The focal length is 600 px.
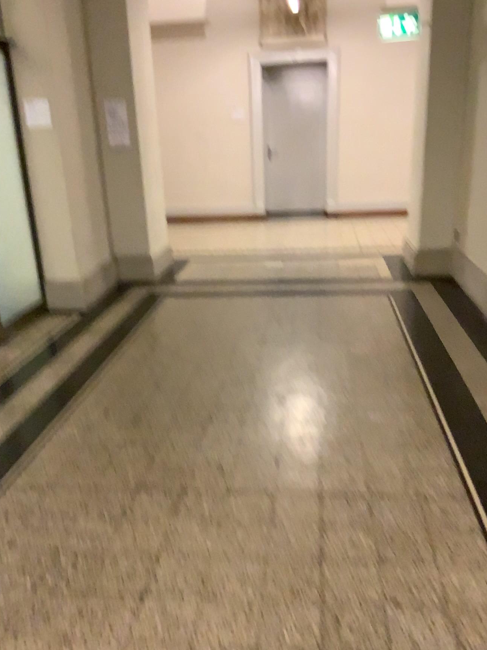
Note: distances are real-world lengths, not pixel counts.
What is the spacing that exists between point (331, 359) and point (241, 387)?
29.4 inches

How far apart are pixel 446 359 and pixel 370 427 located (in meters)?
1.14

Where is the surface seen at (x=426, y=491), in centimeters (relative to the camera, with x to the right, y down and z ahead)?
(80, 73, 261)

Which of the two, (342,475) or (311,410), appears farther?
(311,410)

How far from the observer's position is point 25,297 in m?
4.86

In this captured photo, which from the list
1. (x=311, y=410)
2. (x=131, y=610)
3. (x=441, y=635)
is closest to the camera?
(x=441, y=635)

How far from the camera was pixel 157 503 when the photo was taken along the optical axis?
2.62m

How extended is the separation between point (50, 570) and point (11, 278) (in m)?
2.94

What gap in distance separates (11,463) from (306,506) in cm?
151

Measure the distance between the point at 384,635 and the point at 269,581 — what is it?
0.44m

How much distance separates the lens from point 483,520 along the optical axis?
7.83ft

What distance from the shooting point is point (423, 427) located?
3.16m

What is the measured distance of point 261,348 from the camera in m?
4.46

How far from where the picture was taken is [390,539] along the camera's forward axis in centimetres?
232

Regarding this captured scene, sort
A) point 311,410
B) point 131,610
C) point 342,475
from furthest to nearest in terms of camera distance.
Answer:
1. point 311,410
2. point 342,475
3. point 131,610

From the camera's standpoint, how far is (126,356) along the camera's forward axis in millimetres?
4413

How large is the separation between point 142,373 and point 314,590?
229 cm

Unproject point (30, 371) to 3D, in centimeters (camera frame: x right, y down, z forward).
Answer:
(-152, 33, 428)

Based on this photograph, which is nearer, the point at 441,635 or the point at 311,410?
the point at 441,635

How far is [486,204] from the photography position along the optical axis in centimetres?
487

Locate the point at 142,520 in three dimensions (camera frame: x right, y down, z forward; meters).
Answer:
(-0.42, 0.82, 2.51)

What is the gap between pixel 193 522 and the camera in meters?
2.48
